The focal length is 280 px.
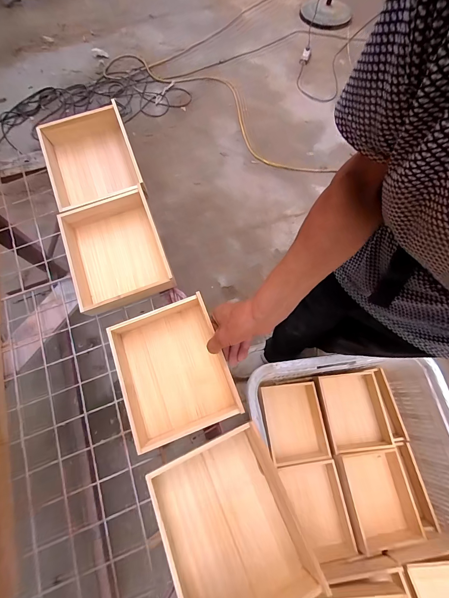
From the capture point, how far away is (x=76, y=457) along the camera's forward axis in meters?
0.537

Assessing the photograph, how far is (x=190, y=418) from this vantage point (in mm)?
558

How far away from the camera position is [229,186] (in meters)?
1.541

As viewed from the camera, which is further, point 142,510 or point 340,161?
point 340,161

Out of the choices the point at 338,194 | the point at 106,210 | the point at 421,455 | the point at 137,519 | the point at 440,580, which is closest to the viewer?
the point at 338,194

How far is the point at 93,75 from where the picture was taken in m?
1.788

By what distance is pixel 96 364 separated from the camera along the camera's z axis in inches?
22.86

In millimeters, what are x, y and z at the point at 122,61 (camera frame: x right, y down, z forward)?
(-731, -1715, 1784)

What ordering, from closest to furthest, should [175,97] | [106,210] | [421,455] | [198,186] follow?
[106,210] < [421,455] < [198,186] < [175,97]

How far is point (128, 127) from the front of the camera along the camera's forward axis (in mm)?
1620

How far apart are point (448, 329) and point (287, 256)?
0.272 m

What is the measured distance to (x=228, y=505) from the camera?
53.4 cm

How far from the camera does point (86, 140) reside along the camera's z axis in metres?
0.651

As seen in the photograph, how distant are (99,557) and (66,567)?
0.053 m

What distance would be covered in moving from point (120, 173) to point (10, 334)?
1.457 feet

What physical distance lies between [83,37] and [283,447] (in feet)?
9.687

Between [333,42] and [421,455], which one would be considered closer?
[421,455]

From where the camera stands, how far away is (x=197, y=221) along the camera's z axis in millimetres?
1467

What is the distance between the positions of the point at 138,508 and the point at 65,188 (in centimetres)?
68.7

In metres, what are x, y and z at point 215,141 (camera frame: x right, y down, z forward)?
(-0.063, -0.981, 1.614)

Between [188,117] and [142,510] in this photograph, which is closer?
[142,510]

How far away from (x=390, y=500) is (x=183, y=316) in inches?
38.27

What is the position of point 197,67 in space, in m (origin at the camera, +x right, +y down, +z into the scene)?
(-0.192, -1.604, 1.748)
